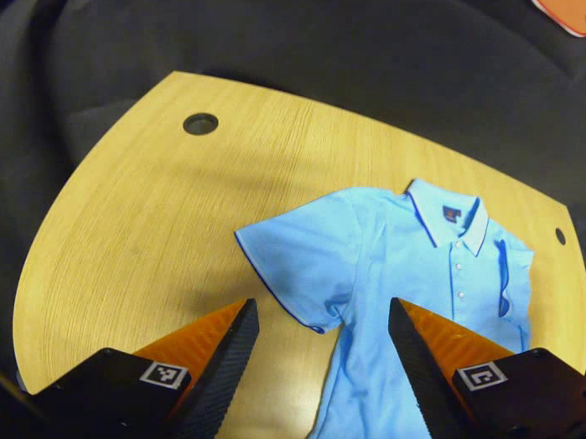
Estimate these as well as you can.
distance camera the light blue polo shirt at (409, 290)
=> I'd estimate 29.9 cm.
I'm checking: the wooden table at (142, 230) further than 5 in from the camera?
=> Yes
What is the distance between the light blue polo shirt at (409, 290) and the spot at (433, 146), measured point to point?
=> Straight line: 33.6 cm.
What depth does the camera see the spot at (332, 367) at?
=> Approximately 24.5 cm.
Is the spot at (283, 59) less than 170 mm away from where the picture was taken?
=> No
